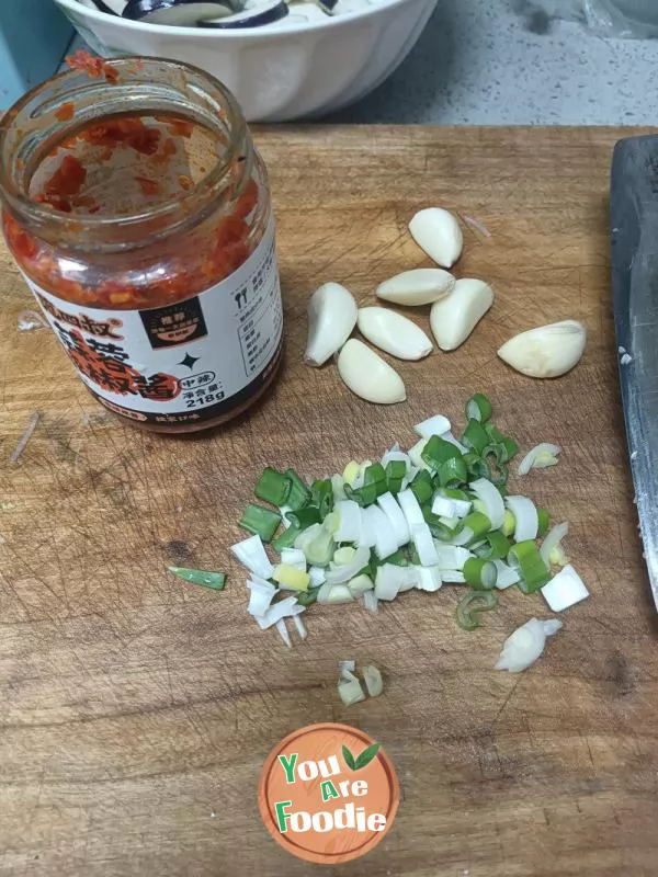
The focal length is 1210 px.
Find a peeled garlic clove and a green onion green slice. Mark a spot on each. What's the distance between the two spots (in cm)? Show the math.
Peeled garlic clove: pixel (546, 349), depth ≈ 36.5 cm
Green onion green slice: pixel (529, 566), depth ≈ 33.5 cm
Difference in the image plane ≈ 6.3 cm
Depth difference = 36.5 − 33.5 = 3.0 cm
Distance = √(difference in the image plane² + depth difference²) = √(6.3² + 3.0²) = 7.0 cm
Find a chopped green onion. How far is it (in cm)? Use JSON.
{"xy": [201, 577], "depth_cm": 33.8}
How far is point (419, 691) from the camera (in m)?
0.324
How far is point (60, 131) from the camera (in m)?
0.326
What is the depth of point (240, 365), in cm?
33.5
